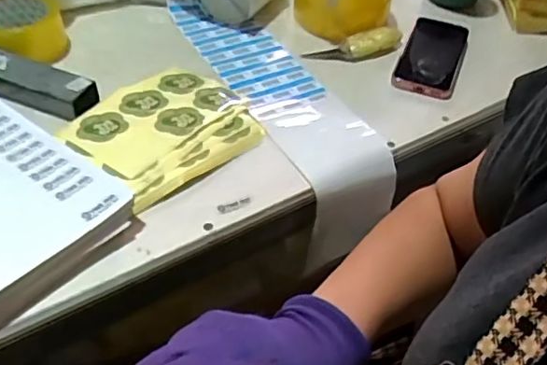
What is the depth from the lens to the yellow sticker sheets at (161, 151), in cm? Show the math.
Edge pixels: (58, 136), (264, 132)
Physical size across the view ≈ 23.3 cm
Size in pixels = sqrt((264 - 58)^2 + (136 - 132)^2) = 206 px
Focal length ≈ 560 px
Depth = focal length * physical size / size in pixels = 560 * 23.3 / 206 = 63.3 cm
